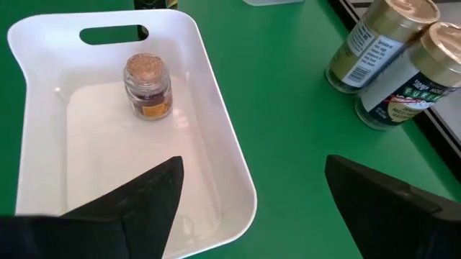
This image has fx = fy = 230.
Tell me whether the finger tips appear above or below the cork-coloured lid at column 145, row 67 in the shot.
Below.
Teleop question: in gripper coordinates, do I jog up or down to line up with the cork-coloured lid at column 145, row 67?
Up.
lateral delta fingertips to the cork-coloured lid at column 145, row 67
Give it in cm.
8.2 centimetres to the left.
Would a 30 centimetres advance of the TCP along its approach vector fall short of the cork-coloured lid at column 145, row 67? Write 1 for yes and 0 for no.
0
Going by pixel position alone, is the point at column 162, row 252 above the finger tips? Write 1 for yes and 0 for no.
0.
